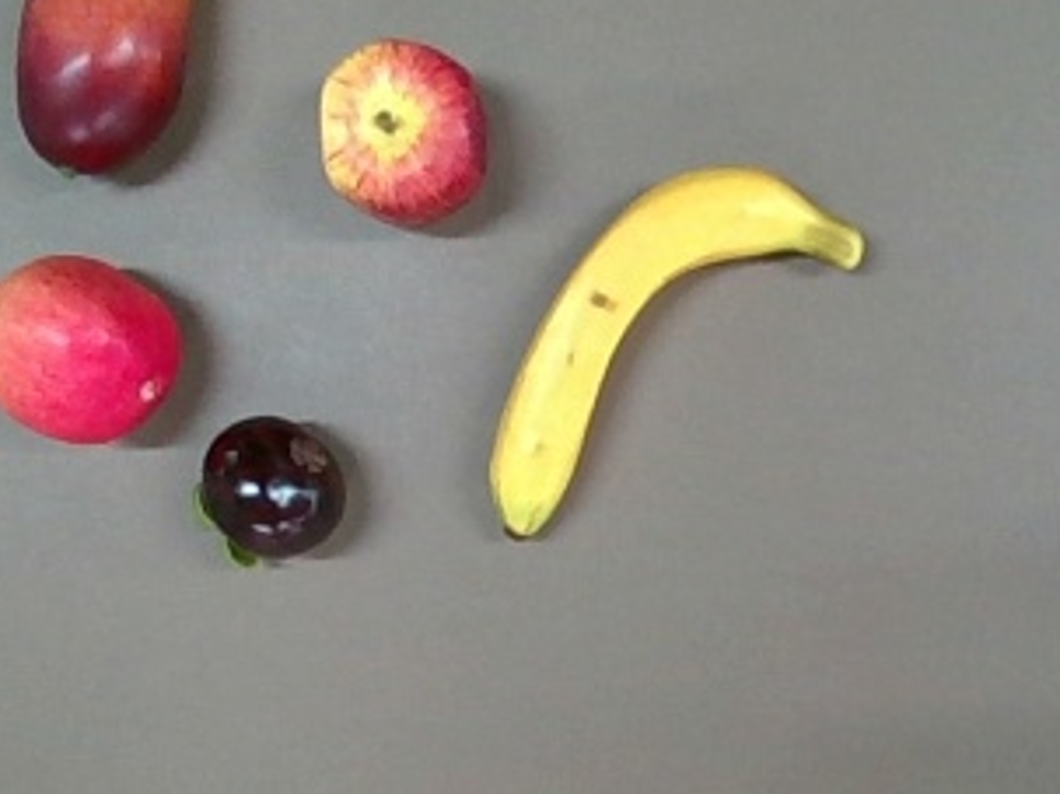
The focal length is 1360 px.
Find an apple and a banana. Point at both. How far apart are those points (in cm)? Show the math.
Apple: pixel (404, 127), depth ~ 52.5 cm
Banana: pixel (603, 302), depth ~ 55.5 cm
Offset in the image plane ~ 9.9 cm
Depth offset = 55.5 - 52.5 = 3.0 cm
Total distance = sqrt(offset in the image plane**2 + depth offset**2) = sqrt(9.9**2 + 3.0**2) = 10.3 cm
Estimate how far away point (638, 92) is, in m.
0.581
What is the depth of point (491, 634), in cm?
61.5
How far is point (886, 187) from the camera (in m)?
0.581
